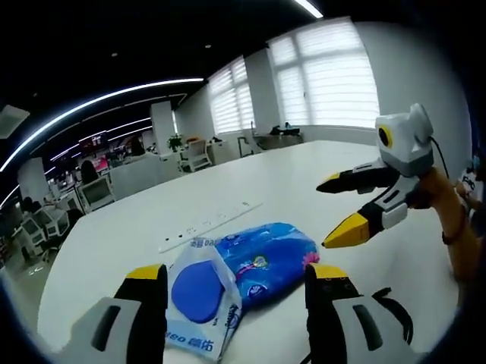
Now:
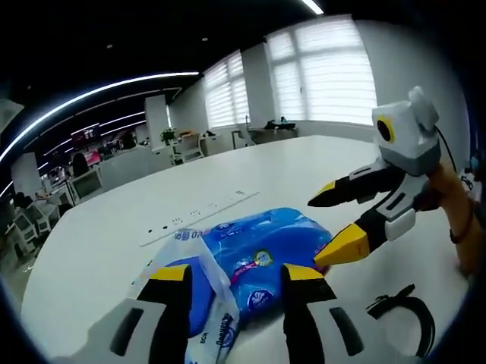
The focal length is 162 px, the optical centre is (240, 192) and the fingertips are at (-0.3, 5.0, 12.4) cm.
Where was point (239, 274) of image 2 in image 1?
[241, 273]
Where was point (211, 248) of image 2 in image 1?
[221, 254]
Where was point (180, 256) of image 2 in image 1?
[196, 260]
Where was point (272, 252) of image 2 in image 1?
[268, 257]
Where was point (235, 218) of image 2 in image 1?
[240, 229]
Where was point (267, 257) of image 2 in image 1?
[263, 260]
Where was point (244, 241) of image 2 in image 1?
[246, 249]
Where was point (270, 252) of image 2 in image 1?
[266, 257]
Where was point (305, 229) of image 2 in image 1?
[295, 240]
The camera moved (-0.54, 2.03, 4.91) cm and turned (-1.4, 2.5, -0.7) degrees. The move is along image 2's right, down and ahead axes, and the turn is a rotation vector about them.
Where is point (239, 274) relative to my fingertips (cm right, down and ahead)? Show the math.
Match in image 1: (241, 273)
Lens distortion: small
Without the rotation = (241, 273) rotated by (1.4, -2.5, 0.7) degrees = (233, 268)
Parallax in x = 233 - 239 = -6 px, too small to triangulate
Depth ≈ 12.1 cm
Right of the camera ≈ -0.1 cm
Down from the camera ≈ 6.8 cm
Offset = (right, down, depth) - fingertips = (-0.1, 6.8, 12.1) - (-0.3, 5.0, 12.4) = (0.2, 1.8, -0.3) cm
Between the fingers? maybe
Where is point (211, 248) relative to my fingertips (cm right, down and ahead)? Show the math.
Match in image 1: (221, 254)
Lens distortion: small
Without the rotation = (221, 254) rotated by (1.4, -2.5, 0.7) degrees = (213, 250)
Parallax in x = 213 - 211 = 2 px, too small to triangulate
Depth ≈ 13.3 cm
Right of the camera ≈ -2.6 cm
Down from the camera ≈ 4.9 cm
Offset = (right, down, depth) - fingertips = (-2.6, 4.9, 13.3) - (-0.3, 5.0, 12.4) = (-2.3, -0.1, 0.9) cm
Between the fingers? maybe
